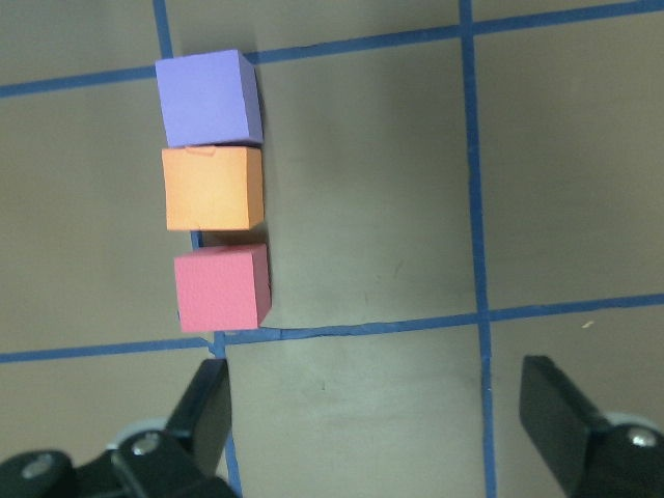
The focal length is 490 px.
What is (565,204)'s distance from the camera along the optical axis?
1.316ft

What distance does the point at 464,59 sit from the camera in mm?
383

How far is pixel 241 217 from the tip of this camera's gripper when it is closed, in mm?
219

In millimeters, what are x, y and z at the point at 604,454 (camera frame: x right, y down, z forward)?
(51, 41, 94)

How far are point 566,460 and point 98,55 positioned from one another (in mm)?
427

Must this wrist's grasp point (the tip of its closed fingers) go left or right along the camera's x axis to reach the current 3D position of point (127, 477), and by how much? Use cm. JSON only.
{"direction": "left", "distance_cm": 5.1}

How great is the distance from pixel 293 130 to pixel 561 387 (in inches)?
12.59

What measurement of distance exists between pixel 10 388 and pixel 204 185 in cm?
29.1

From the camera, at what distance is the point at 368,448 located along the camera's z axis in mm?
448

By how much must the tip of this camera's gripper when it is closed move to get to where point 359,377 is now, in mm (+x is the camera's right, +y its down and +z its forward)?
(6, 78, 276)

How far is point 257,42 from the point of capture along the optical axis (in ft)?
1.266

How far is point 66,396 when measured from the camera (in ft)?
1.471

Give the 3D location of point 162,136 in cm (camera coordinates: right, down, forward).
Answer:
(-14.8, -9.2, 40.3)

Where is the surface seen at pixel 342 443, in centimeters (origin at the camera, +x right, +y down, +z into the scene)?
(0.2, 18.1, 44.8)

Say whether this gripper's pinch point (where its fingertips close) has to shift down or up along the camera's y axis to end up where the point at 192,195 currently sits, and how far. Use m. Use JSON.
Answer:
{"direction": "up", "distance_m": 0.076}

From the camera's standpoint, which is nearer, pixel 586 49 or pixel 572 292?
pixel 586 49

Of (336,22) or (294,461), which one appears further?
(294,461)

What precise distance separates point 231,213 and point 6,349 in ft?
0.888

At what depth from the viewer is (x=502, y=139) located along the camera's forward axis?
39.3 cm

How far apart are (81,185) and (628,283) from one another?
47.2 cm

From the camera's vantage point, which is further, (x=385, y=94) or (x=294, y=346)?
(x=294, y=346)

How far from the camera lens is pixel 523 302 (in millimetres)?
418

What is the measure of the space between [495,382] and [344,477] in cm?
16.6

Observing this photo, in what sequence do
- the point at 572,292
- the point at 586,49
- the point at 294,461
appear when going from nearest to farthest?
1. the point at 586,49
2. the point at 572,292
3. the point at 294,461

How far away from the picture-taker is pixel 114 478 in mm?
95

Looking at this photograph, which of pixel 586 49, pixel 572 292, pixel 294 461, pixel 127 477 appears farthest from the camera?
pixel 294 461

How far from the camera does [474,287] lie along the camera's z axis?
1.367 feet
